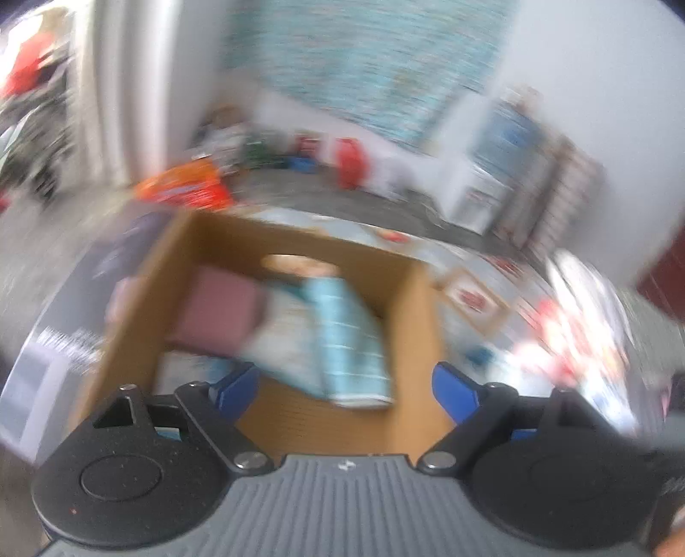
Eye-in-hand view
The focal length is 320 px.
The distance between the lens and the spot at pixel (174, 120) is 1.16 m.
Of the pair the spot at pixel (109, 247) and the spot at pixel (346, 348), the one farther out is the spot at pixel (109, 247).
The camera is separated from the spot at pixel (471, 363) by 0.37 m.
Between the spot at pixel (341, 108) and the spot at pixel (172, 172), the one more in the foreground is the spot at pixel (172, 172).
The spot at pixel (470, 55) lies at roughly 1.24 m from the camera.
